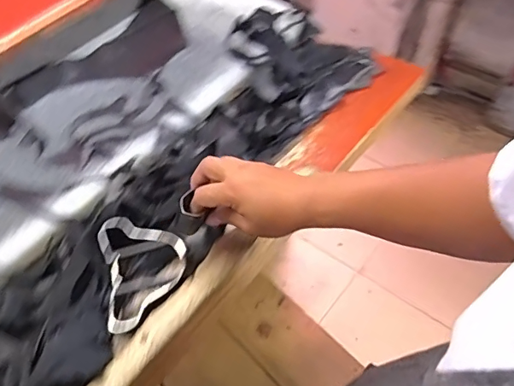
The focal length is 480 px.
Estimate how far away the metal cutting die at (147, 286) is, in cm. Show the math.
Edges: (123, 216), (123, 334)
True span: about 13.2 cm
Apparent span = 334 - 216 = 118 px
Distance from the camera = focal length * true span / apparent span = 480 * 13.2 / 118 = 53.7 cm
